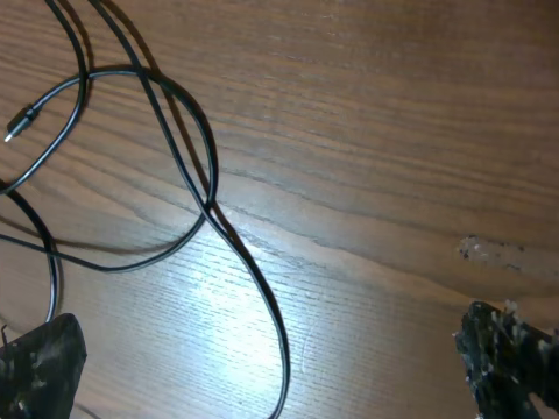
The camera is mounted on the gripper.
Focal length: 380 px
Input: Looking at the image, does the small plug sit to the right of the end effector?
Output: no
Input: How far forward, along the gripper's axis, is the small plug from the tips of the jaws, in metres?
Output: 0.197
